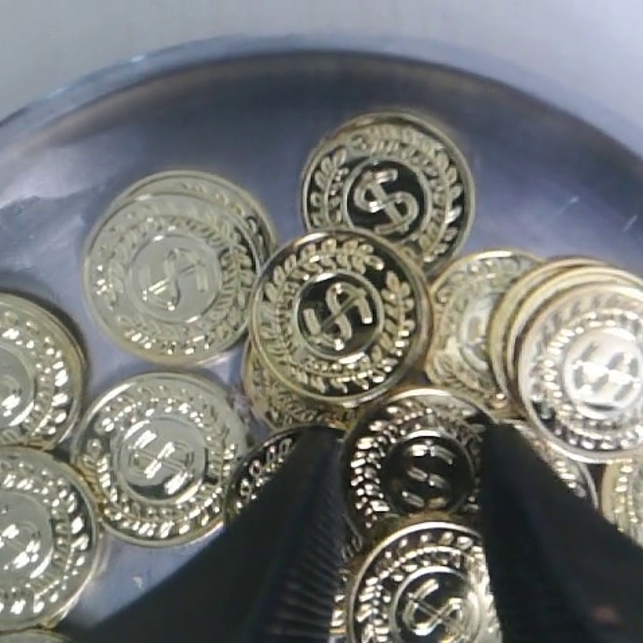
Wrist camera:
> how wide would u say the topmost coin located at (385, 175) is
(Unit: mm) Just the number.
33
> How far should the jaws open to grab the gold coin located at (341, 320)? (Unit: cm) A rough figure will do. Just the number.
3
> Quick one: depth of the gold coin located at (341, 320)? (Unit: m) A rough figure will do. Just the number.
0.12
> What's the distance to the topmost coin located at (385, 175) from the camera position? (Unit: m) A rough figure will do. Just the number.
0.13
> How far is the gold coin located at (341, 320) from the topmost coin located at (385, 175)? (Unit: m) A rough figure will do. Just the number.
0.03
